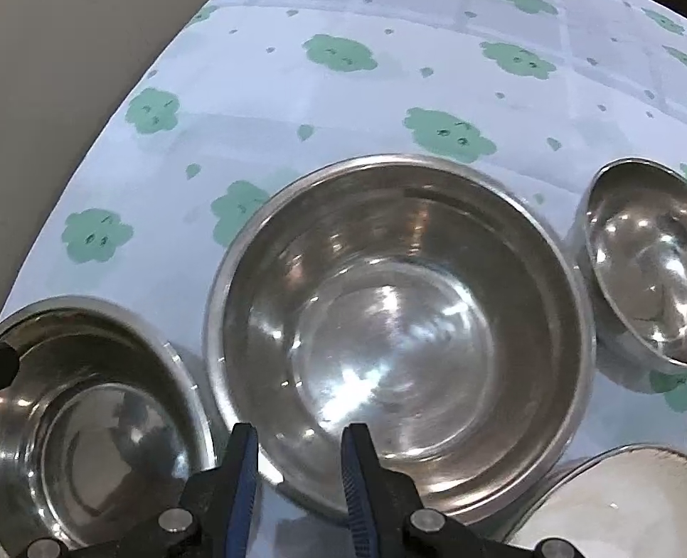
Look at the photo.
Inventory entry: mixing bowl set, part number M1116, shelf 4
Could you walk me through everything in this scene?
Several shiny metal bowls sit on a pale tablecloth printed with green cloud-like shapes with little faces, and a bowl with a white inside is partly visible at the lower right. The dark fingers of a gripper reach in from the bottom edge. A plain grey-brown area shows at the upper left, beyond the cloth.
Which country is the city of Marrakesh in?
Marrakesh is in Morocco.
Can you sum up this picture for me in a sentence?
A robotic gripper is positioned over a patterned tablecloth holding a group of empty bowls, most of them shiny metal.
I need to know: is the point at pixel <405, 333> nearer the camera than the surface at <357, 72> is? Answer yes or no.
Yes.
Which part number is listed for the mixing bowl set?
M1116
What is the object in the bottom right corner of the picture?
It is a bowl with a white interior, only partly in view.
